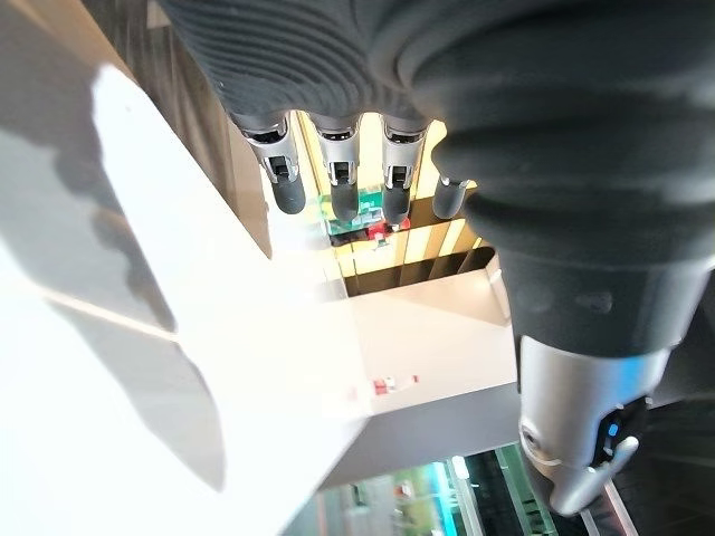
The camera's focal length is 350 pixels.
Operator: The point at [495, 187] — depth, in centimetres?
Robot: 6.3 centimetres
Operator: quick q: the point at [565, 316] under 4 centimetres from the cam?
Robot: no
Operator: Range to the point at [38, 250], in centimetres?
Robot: 7.6 centimetres
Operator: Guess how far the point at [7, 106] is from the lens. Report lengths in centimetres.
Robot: 7.4 centimetres
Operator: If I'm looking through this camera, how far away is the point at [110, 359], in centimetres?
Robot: 8.8 centimetres
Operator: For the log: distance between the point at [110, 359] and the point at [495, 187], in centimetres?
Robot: 9.8 centimetres
